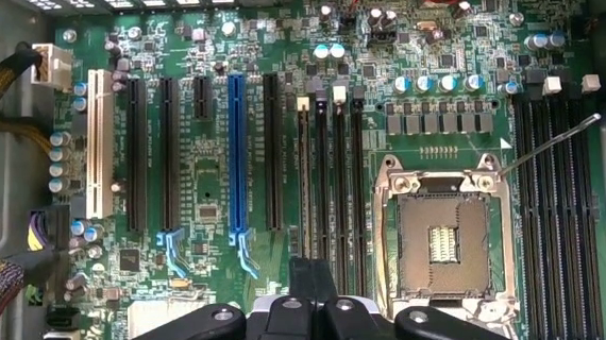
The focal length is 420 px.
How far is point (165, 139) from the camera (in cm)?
24.7
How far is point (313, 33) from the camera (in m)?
0.25
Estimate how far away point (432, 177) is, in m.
0.24
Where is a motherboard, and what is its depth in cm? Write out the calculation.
Position in the image: (232, 142)
Opposite edges: (51, 181), (598, 151)
Apparent size = √((598 - 51)² + (181 - 151)²) = 548 px
Real size ≈ 31.9 cm
Depth = focal length · real size / apparent size = 420 · 31.9 / 548 = 24.4 cm
